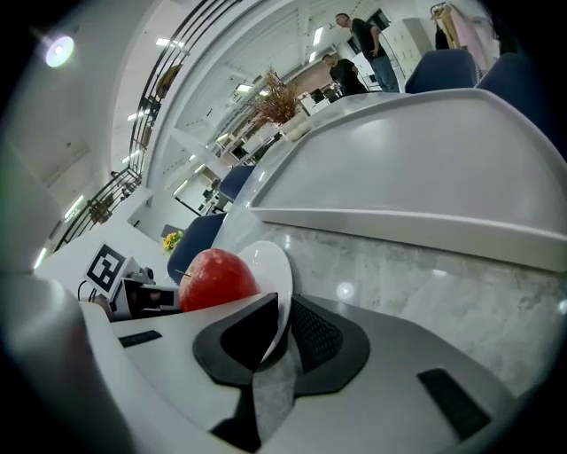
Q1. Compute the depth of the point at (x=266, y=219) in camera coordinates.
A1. 210 mm

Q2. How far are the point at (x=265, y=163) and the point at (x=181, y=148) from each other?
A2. 4710 mm

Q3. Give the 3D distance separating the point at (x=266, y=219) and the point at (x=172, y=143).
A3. 4140 mm

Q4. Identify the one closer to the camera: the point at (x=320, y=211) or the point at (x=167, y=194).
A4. the point at (x=320, y=211)

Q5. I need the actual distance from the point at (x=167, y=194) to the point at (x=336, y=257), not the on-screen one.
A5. 6758 mm

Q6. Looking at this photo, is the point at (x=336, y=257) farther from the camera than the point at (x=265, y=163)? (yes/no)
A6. no

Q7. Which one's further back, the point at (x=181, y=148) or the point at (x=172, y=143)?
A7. the point at (x=181, y=148)

